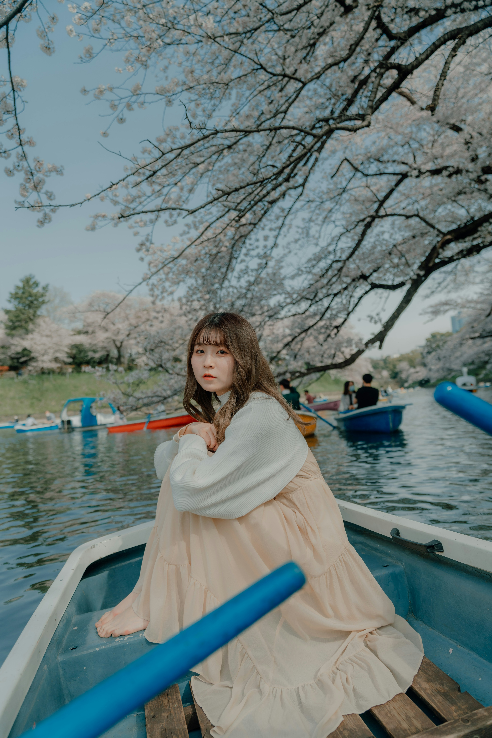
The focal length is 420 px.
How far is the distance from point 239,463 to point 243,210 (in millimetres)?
3622

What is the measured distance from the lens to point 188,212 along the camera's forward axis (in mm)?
3521

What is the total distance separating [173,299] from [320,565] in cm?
734

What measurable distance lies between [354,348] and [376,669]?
38.3ft

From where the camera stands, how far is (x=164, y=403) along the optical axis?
8.25 metres

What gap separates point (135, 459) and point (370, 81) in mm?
8483

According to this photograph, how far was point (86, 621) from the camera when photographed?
173 cm

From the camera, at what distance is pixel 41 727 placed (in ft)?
1.02

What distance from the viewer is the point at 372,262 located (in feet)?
27.6

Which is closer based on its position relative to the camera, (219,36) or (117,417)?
(219,36)

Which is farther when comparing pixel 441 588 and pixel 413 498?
pixel 413 498

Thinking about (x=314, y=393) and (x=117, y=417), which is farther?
(x=314, y=393)

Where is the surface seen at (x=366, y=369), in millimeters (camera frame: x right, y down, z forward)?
(9957, 0, 34812)

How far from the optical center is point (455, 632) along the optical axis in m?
1.64

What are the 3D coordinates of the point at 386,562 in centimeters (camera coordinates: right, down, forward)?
(65, 89, 193)

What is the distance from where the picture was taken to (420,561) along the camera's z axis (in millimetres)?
1825

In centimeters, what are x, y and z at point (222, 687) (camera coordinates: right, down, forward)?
(-8, 105, 139)

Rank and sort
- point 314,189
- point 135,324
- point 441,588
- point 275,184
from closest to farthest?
point 441,588
point 275,184
point 314,189
point 135,324

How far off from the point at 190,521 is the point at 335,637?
647 mm

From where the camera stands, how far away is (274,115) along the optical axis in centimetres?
440

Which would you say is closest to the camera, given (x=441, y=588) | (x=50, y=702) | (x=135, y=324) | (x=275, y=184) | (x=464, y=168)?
(x=50, y=702)

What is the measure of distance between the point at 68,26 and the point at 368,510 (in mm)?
5692

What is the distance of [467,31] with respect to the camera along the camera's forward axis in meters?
4.35
